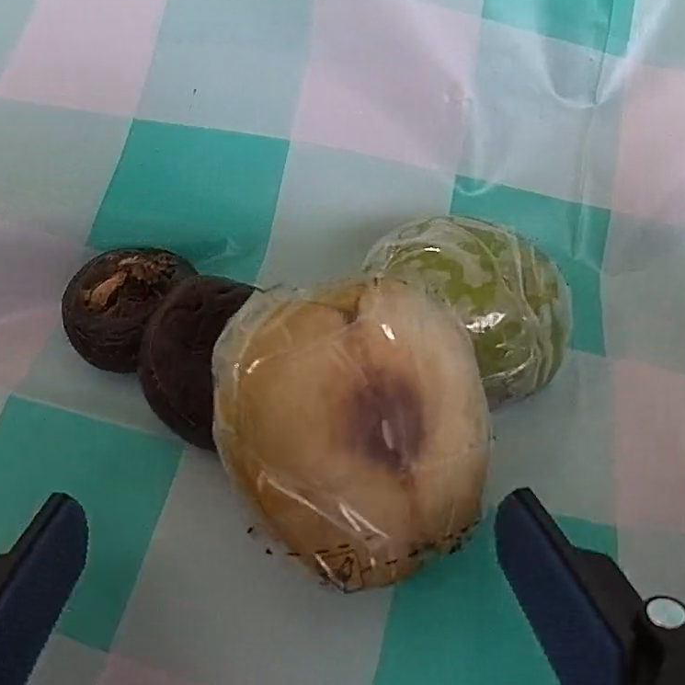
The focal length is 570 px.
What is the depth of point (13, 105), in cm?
17.5
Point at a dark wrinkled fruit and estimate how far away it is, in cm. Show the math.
Position in the image: (110, 302)
Edge pixels: (83, 358), (150, 248)
Size in the image = √((150 − 83)² + (358 − 248)²) = 129 px
Real size ≈ 3.6 cm
Depth = focal length × real size / size in the image = 570 × 3.6 / 129 = 15.9 cm
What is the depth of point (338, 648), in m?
0.111
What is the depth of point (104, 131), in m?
0.182
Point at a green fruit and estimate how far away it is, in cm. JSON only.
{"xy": [504, 289], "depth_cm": 13.4}
